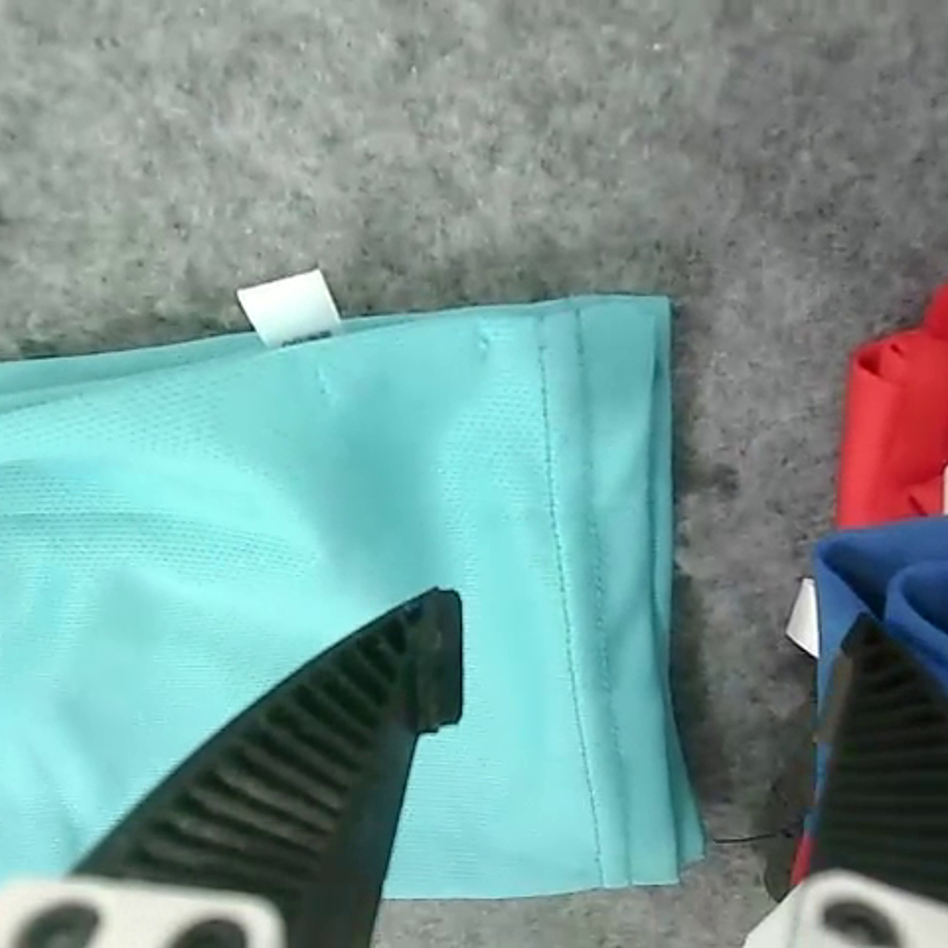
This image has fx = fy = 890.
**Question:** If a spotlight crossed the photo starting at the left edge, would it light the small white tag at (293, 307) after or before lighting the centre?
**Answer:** before

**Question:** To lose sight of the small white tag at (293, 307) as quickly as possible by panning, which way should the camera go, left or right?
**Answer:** right

